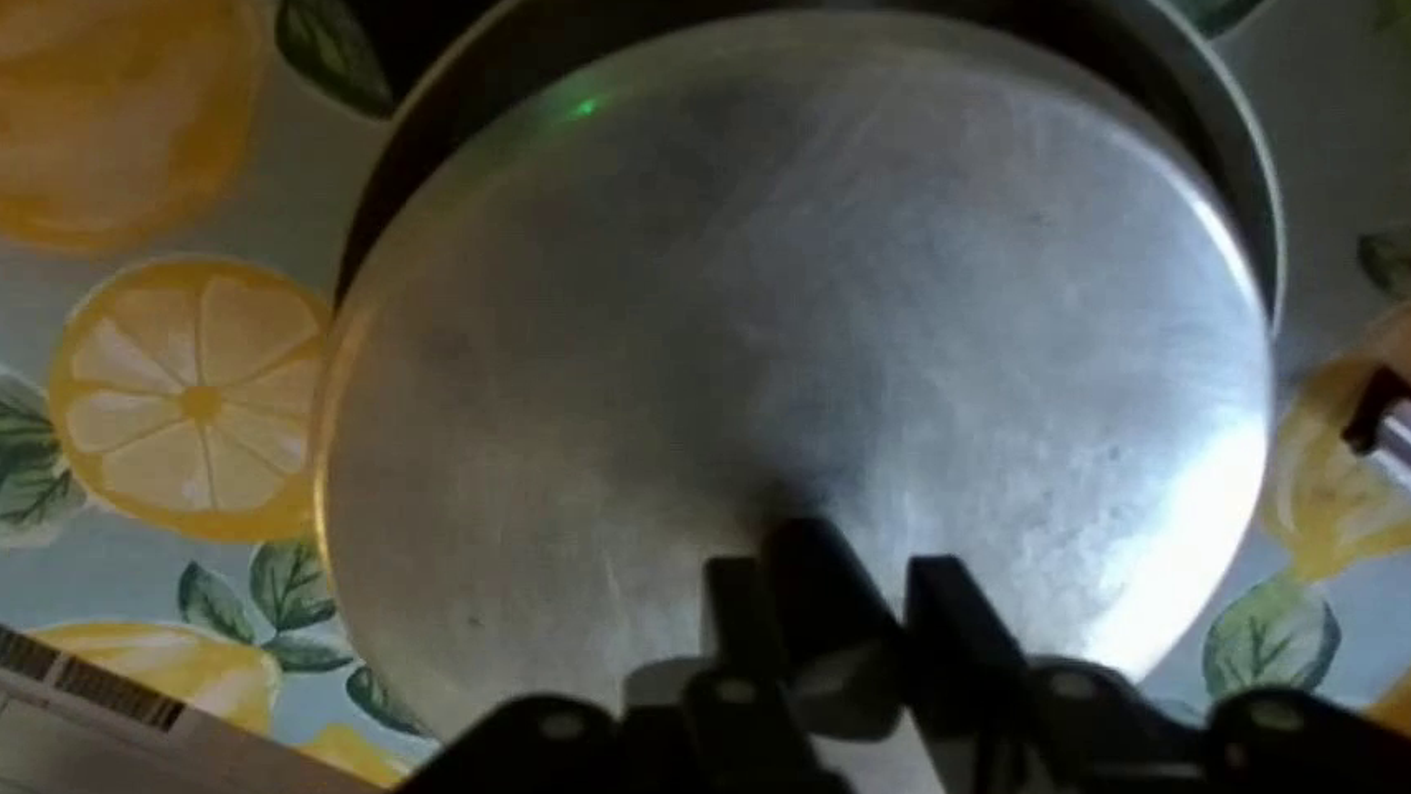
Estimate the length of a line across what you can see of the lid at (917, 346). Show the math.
True size ≈ 13.3 cm
Endpoints: (321, 399), (1265, 316)
Apparent size = √((1265 − 321)² + (399 − 316)²) = 948 px
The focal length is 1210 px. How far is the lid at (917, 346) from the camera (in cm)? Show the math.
Distance = focal length × true size ÷ apparent size = 1210 × 13.3 ÷ 948 = 17.0 cm
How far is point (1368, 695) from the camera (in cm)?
34.9
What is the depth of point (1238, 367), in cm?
17.5
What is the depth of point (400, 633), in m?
0.18
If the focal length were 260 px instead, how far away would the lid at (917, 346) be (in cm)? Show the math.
Distance = focal length × true size ÷ apparent size = 260 × 13.3 ÷ 948 = 3.6 cm
